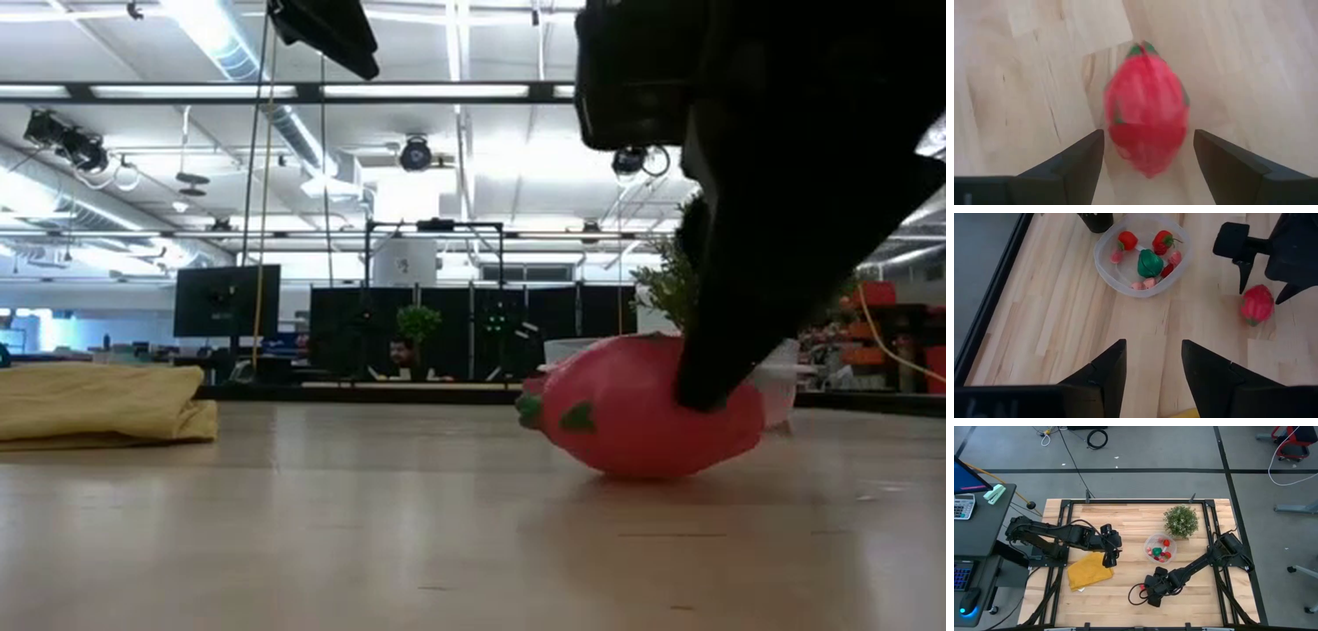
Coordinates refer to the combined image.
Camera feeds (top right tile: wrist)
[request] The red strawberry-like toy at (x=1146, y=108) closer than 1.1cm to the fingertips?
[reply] No
